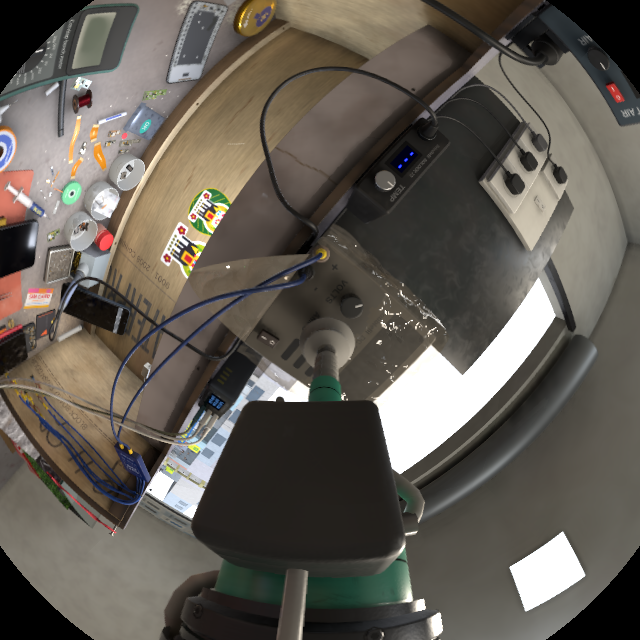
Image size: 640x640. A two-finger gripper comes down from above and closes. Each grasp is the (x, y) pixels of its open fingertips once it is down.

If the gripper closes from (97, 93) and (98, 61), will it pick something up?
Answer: No

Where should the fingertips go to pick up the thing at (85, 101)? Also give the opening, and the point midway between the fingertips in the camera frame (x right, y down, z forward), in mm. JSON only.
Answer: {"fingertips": [[80, 84], [80, 116]], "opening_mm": 49, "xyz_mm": [-291, -266, 78]}

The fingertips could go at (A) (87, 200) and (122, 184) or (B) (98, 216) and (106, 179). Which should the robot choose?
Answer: B

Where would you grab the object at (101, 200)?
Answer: [[90, 213], [107, 181]]

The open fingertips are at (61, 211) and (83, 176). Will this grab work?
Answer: Yes

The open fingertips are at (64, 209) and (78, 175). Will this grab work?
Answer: Yes

